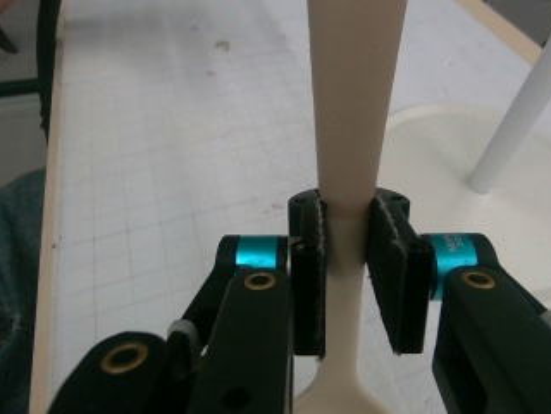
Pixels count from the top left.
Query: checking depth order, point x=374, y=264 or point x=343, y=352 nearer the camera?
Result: Point x=374, y=264
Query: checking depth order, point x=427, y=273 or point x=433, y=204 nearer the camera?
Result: Point x=427, y=273
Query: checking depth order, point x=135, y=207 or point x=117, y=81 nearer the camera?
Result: Point x=135, y=207
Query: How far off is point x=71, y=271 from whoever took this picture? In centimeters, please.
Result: 26.7 cm
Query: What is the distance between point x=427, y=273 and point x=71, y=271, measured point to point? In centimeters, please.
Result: 26.0 cm
